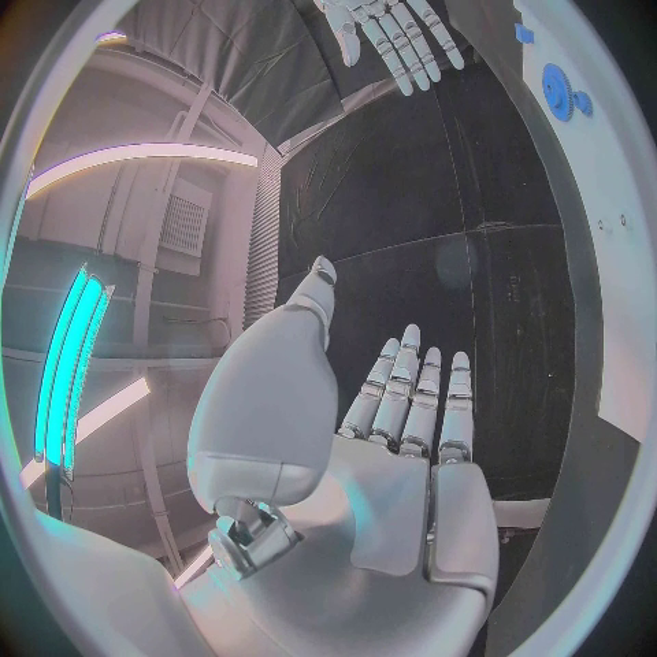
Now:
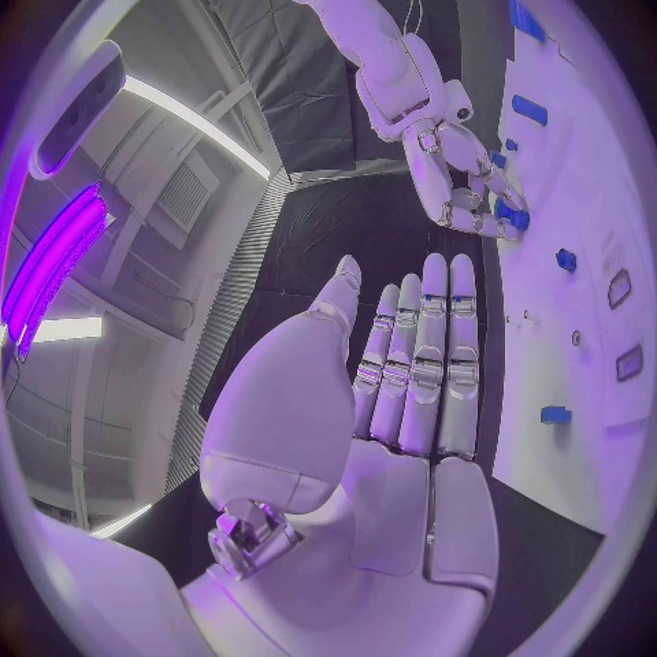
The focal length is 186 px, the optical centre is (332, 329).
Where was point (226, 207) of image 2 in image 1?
[227, 213]
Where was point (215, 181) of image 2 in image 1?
[208, 195]
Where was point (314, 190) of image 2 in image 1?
[307, 151]
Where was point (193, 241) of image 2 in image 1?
[207, 261]
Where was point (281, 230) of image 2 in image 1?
[287, 207]
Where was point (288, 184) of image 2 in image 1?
[279, 158]
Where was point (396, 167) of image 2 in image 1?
[388, 86]
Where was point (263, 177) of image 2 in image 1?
[252, 165]
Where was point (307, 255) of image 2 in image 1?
[322, 218]
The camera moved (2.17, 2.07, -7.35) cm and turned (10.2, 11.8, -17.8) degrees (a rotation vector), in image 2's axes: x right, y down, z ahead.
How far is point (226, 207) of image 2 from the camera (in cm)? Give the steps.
In image 1: (227, 213)
Lens distortion: too large to triangulate
Estimated depth ≈ 174.2 cm
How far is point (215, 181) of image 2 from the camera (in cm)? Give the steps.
In image 1: (208, 195)
Lens distortion: too large to triangulate
Estimated depth ≈ 167.9 cm
